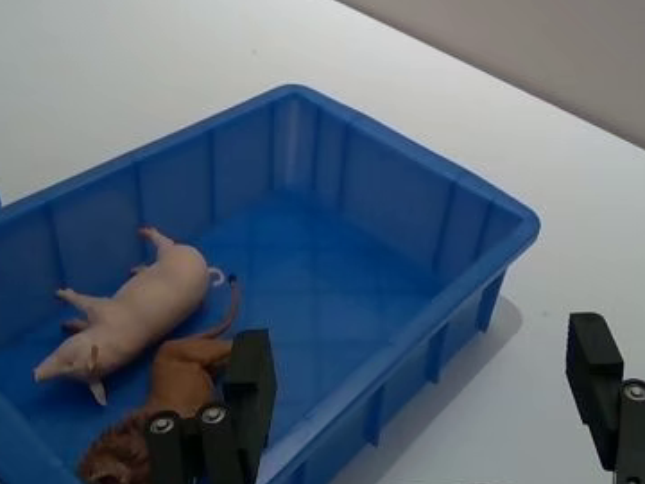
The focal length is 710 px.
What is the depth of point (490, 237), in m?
0.376
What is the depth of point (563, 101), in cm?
60.9
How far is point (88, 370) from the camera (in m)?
0.308
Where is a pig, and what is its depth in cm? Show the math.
Pixel: (162, 294)
Edge pixels: (50, 379), (181, 244)
Span in pixels = sqrt((181 - 50)^2 + (379 - 244)^2) = 188 px
Real span ≈ 8.6 cm
Depth = focal length * real span / span in pixels = 710 * 8.6 / 188 = 32.5 cm
